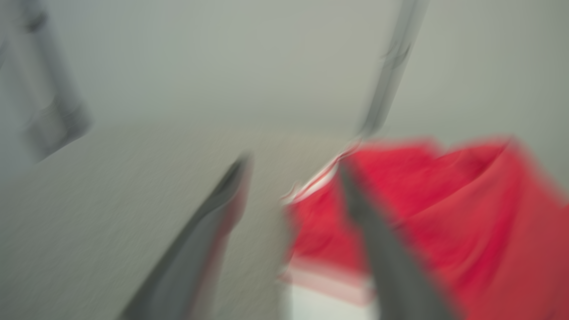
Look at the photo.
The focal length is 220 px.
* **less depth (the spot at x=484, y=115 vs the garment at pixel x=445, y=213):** the garment at pixel x=445, y=213
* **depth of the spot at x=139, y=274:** 0.173 m
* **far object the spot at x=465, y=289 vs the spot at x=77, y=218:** the spot at x=77, y=218
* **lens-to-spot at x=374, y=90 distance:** 0.684 m
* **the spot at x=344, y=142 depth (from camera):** 0.396 m
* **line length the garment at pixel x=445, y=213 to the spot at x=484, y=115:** 0.761 m
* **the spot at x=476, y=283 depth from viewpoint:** 0.179 m
